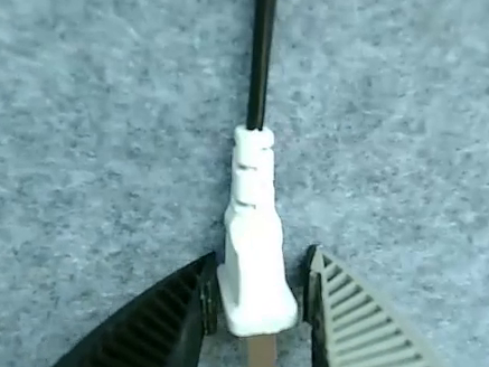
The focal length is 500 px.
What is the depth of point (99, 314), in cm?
12.1
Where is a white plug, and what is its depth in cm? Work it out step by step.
Position in the image: (257, 298)
Edge pixels: (235, 129), (263, 333)
Size in pixels = sqrt((263 - 235)^2 + (333 - 129)^2) = 206 px
True size: about 4.4 cm
Depth = focal length * true size / size in pixels = 500 * 4.4 / 206 = 10.7 cm
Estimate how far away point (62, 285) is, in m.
0.115
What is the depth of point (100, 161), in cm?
10.1
